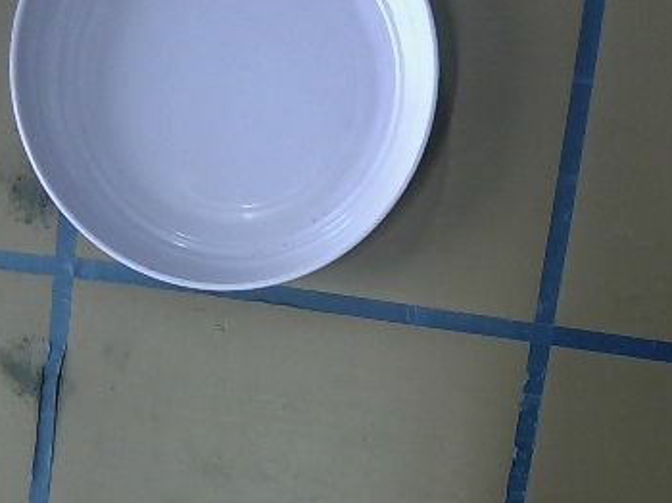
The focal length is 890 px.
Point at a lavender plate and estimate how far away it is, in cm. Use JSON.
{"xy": [223, 87], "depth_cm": 43.1}
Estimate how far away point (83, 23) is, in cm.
42.5
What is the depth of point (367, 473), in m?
0.45
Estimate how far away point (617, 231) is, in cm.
42.9
